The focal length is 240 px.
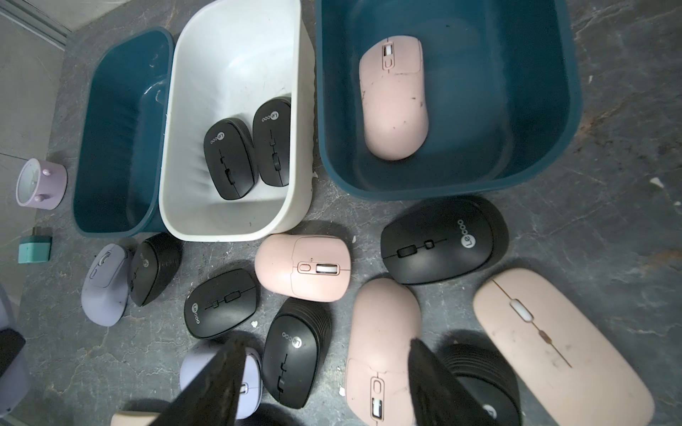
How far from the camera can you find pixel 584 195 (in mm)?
183

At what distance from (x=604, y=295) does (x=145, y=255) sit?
44.8 centimetres

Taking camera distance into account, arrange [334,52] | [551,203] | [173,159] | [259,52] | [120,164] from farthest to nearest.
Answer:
[120,164]
[259,52]
[173,159]
[334,52]
[551,203]

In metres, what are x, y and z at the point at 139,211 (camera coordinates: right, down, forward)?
(-0.283, -0.003, 0.357)

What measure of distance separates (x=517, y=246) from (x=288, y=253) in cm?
19.4

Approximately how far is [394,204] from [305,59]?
0.156 metres

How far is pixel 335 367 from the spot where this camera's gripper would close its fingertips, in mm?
164

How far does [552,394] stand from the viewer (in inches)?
6.21

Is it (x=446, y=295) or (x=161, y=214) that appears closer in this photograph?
(x=446, y=295)

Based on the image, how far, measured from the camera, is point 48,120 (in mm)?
512

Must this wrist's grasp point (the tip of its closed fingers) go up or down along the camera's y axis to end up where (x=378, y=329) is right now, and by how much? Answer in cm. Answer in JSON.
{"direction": "down", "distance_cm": 3.6}

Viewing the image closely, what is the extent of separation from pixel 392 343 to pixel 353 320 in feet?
0.121

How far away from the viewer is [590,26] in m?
0.195

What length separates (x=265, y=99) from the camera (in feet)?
0.983

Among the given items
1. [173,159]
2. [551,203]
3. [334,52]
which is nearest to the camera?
[551,203]

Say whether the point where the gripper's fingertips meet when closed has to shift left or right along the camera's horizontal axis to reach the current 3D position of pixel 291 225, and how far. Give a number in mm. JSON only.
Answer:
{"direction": "left", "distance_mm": 38}

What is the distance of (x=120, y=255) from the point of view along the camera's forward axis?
0.335m

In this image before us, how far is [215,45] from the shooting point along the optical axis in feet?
0.968

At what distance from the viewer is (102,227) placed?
0.320 meters

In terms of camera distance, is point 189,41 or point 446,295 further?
point 189,41

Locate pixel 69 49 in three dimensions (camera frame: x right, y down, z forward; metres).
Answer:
(-0.556, -0.329, 0.512)

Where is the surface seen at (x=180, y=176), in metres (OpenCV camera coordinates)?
(-0.167, -0.039, 0.270)

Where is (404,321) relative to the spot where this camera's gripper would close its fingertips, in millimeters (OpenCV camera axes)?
(60, 31, 98)

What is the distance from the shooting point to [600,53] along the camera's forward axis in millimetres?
191

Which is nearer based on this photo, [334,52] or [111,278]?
[334,52]

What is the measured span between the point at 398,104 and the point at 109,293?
421mm

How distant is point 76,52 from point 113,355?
573mm
